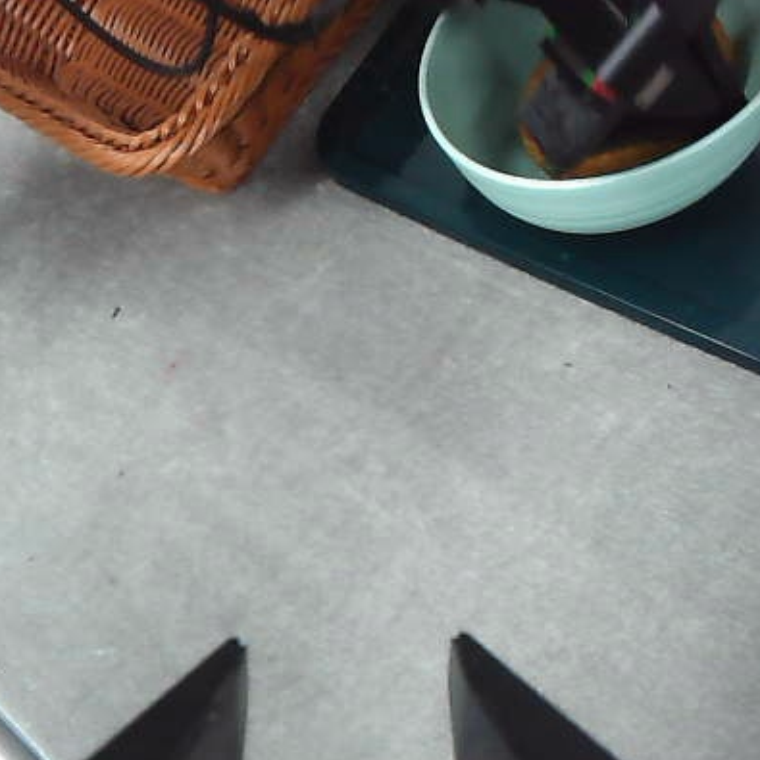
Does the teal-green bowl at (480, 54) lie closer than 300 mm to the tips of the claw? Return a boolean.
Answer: true
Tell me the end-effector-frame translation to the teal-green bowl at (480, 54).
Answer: 47 mm right / 93 mm up / 233 mm forward
